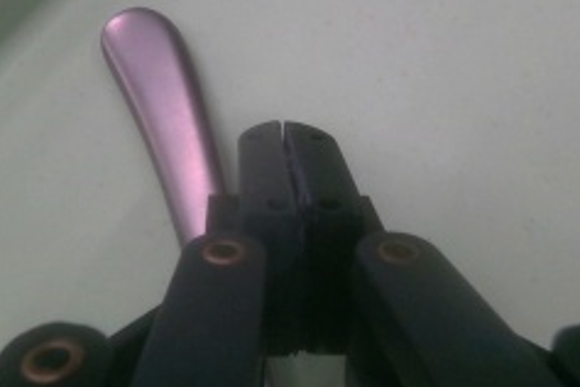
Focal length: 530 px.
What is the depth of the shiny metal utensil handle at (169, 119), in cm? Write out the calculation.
True size ~ 1.5 cm
Endpoints: (143, 131), (204, 106)
Size in pixels = sqrt((204 - 143)**2 + (131 - 106)**2) = 66 px
Depth = focal length * true size / size in pixels = 530 * 1.5 / 66 = 12.0 cm
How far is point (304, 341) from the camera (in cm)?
7.7
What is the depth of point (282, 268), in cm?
7.5
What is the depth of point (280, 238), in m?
0.074
